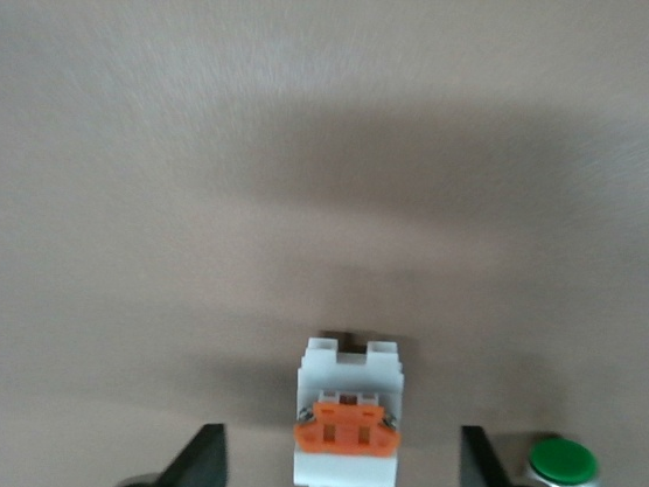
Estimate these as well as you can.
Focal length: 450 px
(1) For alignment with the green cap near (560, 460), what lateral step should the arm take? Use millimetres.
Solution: right by 85
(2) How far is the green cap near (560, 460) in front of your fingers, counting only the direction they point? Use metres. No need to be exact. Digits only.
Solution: 0.01
